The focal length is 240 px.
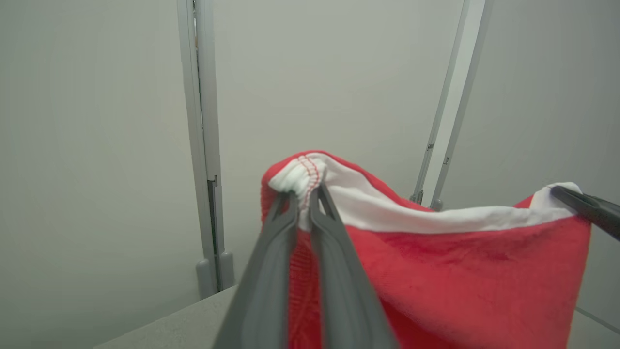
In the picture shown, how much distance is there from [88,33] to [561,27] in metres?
1.287

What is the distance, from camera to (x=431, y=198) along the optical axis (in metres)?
1.238

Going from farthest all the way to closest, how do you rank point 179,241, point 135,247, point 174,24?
point 179,241 > point 135,247 > point 174,24

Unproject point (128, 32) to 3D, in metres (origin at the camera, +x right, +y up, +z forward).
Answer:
(-0.349, 0.259, 0.437)

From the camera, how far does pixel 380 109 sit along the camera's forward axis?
901 millimetres

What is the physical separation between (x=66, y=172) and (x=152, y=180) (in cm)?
15.4

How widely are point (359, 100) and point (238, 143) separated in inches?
17.42

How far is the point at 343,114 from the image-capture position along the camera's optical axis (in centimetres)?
80.9

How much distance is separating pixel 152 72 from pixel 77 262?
45.9 cm

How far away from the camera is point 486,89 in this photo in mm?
938

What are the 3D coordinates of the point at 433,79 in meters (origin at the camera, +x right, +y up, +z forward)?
(0.536, 0.381, 1.016)

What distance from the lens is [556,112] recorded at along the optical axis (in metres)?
0.771

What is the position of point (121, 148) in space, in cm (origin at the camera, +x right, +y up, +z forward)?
(-40.0, 3.9, 49.2)

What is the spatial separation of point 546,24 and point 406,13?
47.3 cm

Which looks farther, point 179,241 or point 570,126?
point 570,126

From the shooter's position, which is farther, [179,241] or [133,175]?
[179,241]

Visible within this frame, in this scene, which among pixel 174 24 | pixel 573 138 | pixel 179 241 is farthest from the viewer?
pixel 573 138

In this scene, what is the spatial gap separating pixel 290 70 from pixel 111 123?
43.6cm

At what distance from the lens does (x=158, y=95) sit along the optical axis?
0.501m

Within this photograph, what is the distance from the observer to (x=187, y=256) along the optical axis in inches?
26.05

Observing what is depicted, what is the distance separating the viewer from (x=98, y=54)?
0.423 metres

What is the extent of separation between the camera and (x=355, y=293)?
5.7cm
